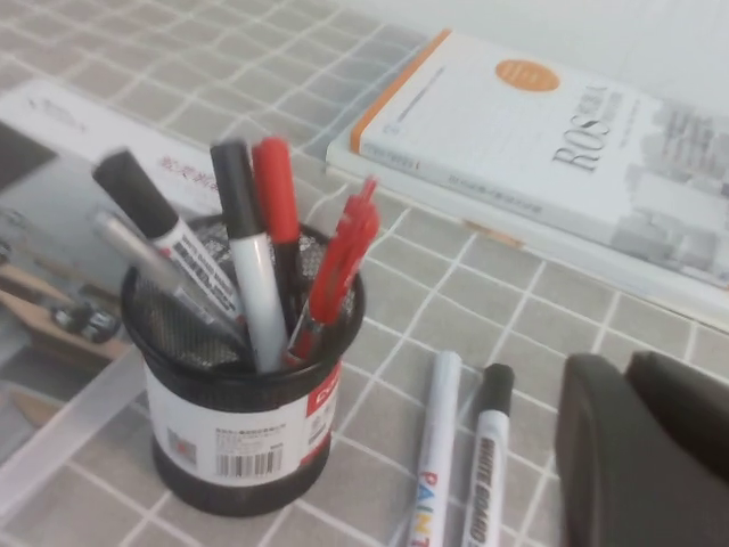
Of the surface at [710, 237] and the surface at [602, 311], the surface at [602, 311] is lower.
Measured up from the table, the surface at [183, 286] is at 9.2 cm.
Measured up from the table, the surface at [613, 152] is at 4.1 cm.
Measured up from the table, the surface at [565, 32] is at 4.8 cm.
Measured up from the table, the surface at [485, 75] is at 4.1 cm.
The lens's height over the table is 28.7 cm.
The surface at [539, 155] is 3.9 cm above the table.
